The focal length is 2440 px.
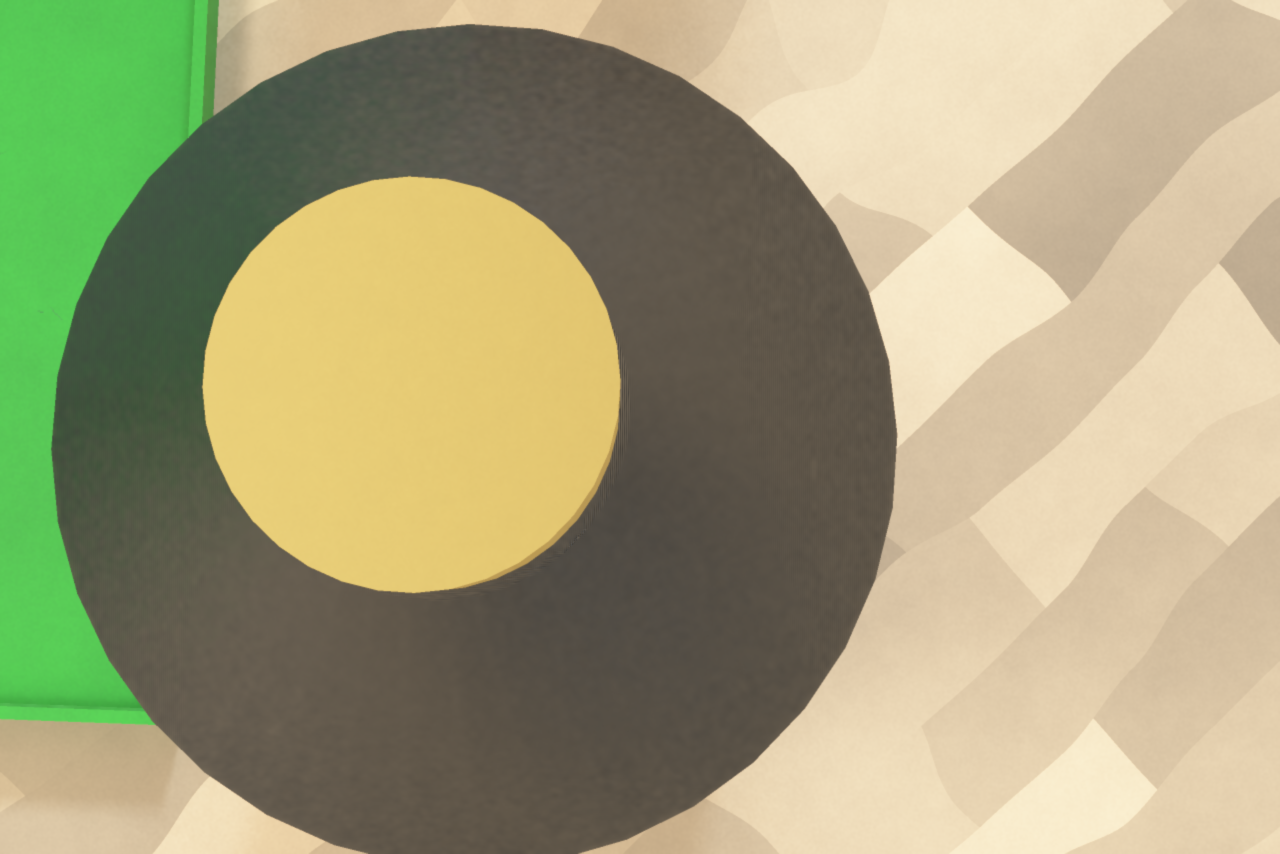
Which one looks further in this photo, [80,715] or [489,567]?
[80,715]

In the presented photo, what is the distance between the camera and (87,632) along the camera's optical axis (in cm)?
48.0

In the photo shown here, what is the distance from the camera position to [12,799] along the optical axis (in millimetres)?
481

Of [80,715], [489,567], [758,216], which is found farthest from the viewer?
[80,715]

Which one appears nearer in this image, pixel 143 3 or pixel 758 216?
pixel 758 216

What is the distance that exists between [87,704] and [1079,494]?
20.1cm

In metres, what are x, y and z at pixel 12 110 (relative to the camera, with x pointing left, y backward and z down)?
(0.125, -0.486, -0.063)

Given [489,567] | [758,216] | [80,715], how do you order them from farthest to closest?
[80,715] → [758,216] → [489,567]

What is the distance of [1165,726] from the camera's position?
1.588 feet

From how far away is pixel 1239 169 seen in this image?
1.610 ft

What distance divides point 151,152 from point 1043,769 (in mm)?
216

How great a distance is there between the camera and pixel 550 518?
0.17 m

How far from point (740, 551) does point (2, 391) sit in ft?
0.96

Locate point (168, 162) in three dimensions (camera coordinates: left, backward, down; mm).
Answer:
(49, -253, -28)

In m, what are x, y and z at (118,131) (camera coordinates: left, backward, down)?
(0.104, -0.486, -0.059)

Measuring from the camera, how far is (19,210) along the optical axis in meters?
0.48

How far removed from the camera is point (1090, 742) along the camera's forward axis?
0.48 m

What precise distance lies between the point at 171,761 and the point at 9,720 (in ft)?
0.11

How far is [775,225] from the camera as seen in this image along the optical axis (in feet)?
0.79

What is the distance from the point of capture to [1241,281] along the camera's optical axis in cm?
49.0

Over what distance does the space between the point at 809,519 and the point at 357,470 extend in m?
0.07
